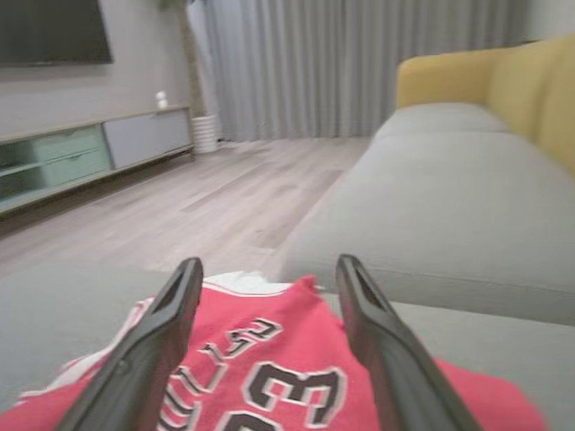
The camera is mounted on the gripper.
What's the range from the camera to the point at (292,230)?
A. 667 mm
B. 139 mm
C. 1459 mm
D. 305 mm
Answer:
C. 1459 mm
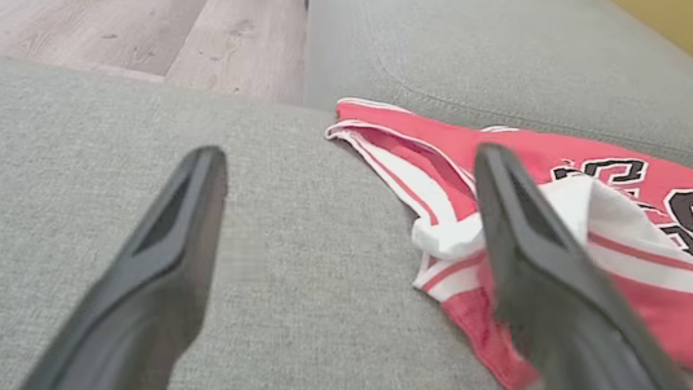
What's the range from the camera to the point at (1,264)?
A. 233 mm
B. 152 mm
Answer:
A. 233 mm
